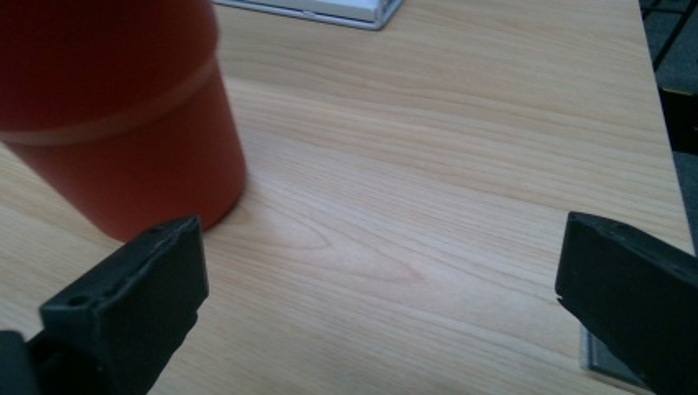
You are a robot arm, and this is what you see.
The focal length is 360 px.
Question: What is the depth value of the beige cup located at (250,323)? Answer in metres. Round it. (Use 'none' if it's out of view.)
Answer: none

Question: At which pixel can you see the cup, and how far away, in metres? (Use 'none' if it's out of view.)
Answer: (116,116), 0.10 meters

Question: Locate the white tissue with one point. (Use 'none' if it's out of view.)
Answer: none

